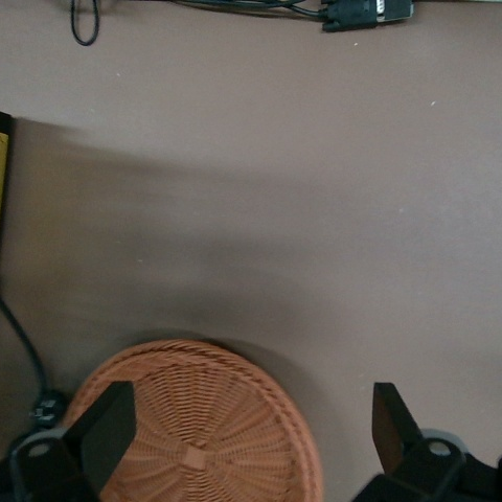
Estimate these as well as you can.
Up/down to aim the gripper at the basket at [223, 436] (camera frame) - down
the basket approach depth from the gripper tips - 26.4 centimeters
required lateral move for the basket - left
